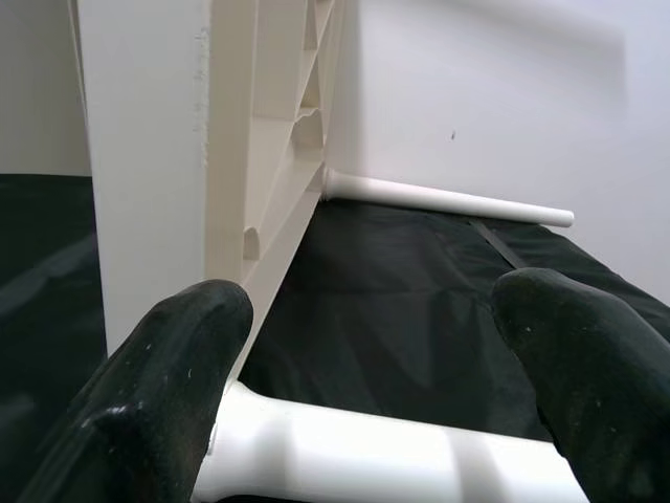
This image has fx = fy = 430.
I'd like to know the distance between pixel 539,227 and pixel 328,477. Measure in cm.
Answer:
They're about 54.9 centimeters apart.
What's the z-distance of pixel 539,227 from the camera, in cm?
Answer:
Depth: 61.4 centimeters.
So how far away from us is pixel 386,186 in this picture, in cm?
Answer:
The depth is 62.3 centimeters.
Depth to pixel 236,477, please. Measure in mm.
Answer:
That's 167 millimeters.
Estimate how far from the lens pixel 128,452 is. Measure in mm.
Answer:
Roughly 57 millimeters.
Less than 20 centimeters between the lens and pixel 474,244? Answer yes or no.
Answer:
no
